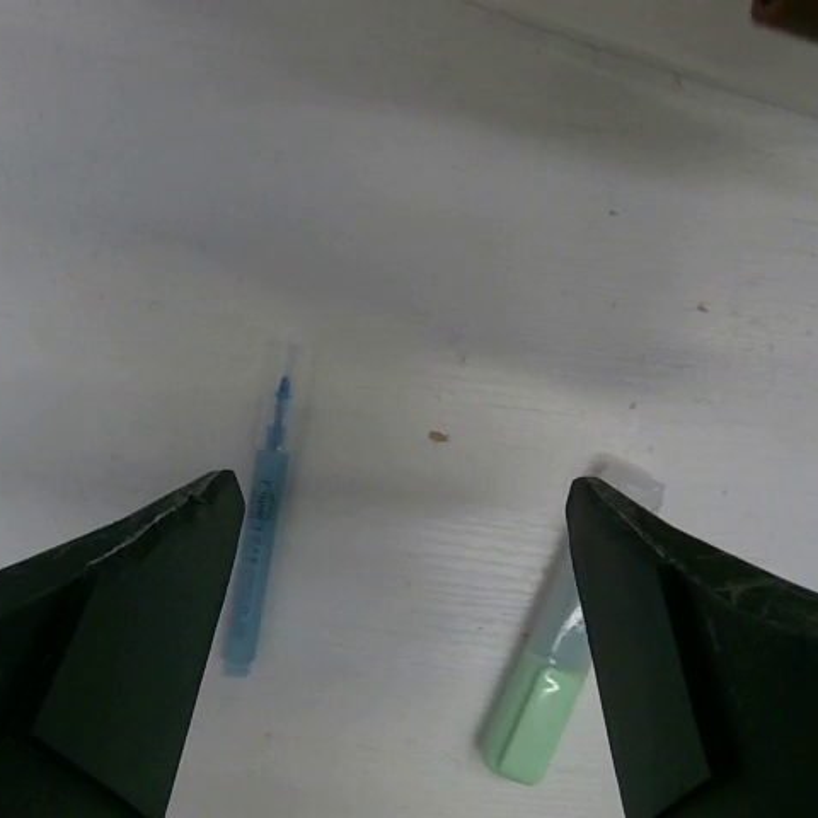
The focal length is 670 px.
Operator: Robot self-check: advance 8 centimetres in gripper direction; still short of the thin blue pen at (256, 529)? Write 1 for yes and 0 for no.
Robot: 0
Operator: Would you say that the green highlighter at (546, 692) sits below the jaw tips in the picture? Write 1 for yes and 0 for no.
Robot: 1.
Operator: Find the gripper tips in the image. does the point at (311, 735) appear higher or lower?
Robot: Lower.
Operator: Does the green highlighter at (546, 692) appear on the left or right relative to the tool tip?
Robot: Right.
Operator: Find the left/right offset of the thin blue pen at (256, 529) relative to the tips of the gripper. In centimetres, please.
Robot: Left by 5.5 centimetres.
